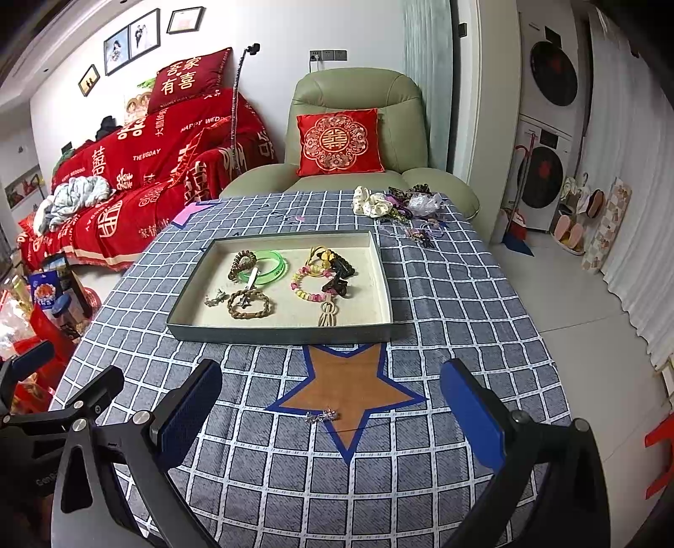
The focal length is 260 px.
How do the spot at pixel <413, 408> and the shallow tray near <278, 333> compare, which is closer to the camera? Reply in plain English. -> That would be the spot at pixel <413, 408>.
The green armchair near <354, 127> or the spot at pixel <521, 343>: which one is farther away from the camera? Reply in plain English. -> The green armchair near <354, 127> lies farther out.
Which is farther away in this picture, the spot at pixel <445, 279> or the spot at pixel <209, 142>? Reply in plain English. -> The spot at pixel <209, 142>, by depth.
